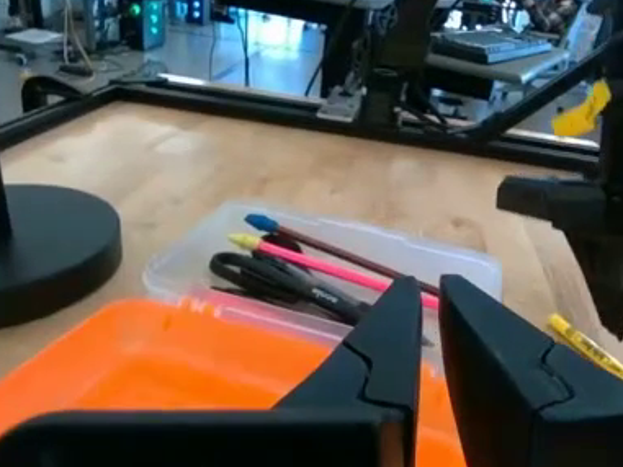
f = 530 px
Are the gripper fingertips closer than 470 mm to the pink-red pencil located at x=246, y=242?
Yes.
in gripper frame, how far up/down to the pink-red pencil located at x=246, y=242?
Down by 108 mm.
